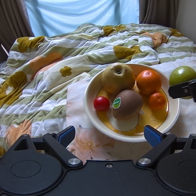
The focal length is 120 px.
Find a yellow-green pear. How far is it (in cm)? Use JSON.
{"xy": [117, 77], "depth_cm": 22.5}
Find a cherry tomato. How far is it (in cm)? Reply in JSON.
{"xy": [101, 103], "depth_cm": 22.6}
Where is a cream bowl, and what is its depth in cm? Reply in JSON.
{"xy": [91, 116], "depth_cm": 20.6}
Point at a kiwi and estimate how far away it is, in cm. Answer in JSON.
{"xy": [129, 104], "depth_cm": 20.1}
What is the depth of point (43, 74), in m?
0.589
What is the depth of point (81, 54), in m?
0.722
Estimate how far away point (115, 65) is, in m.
0.233
